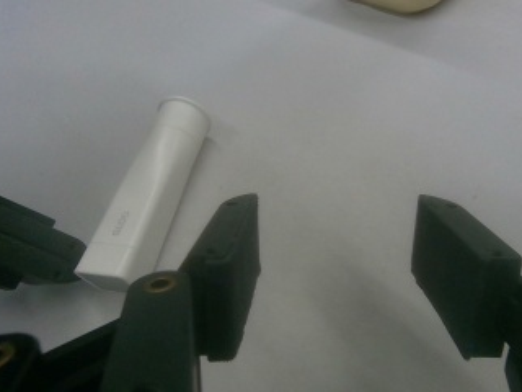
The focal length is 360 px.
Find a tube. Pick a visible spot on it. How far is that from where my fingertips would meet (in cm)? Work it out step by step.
Where the fingertips would meet: at (332, 223), depth ~ 11.2 cm
Tube: at (145, 206), depth ~ 14.7 cm
Forward = object depth - fingertip depth = 14.7 - 11.2 = 3.5 cm
Right of the fingertips ~ -7.5 cm
Down from the fingertips ~ -0.4 cm
Total distance = sqrt(forward**2 + right**2 + down**2) = sqrt(3.5**2 + (-7.5)**2 + (-0.4)**2) = 8.3 cm
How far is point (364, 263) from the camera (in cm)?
13.9
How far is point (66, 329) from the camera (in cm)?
13.4
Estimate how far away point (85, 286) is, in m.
0.14
